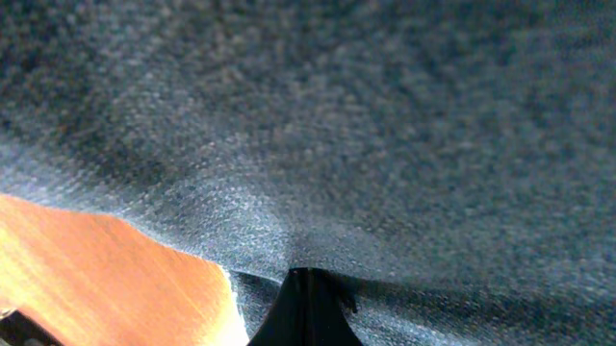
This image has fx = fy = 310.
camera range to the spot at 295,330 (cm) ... 6.1
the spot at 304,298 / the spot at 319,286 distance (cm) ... 0.7
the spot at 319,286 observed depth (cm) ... 7.9
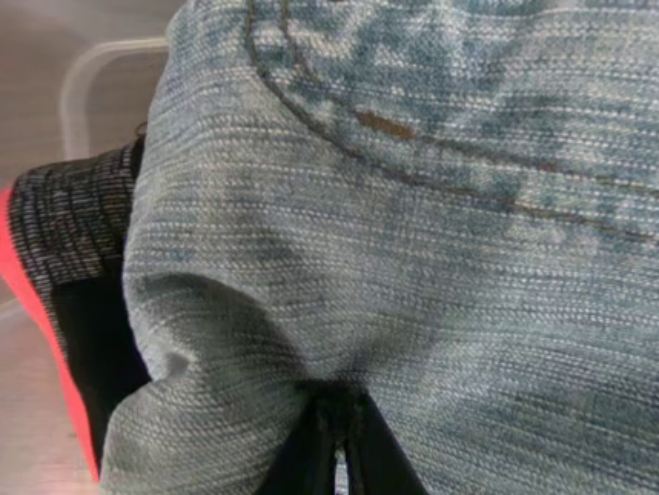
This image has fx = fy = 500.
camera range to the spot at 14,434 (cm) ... 19.6
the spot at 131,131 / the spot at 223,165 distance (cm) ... 8.0
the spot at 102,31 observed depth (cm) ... 16.1
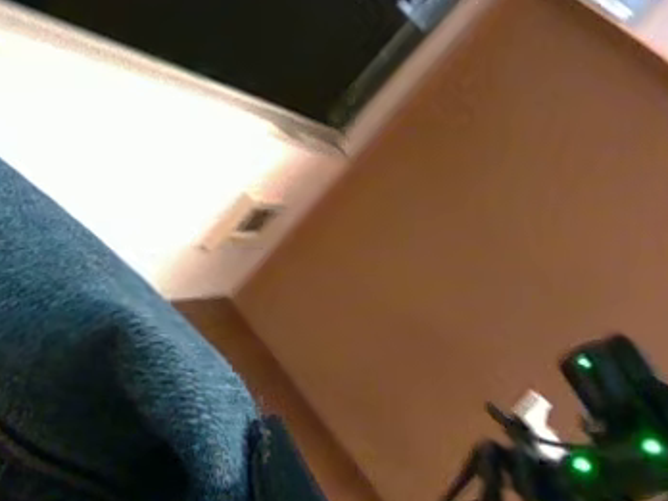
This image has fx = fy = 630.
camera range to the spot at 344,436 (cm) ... 114.7
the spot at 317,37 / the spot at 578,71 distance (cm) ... 41.5
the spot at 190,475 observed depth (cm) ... 7.3
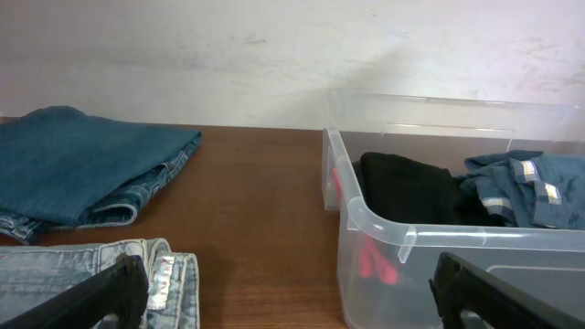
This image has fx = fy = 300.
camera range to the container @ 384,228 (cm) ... 17.6
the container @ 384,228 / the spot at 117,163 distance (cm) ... 34.8
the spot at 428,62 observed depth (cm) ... 57.5
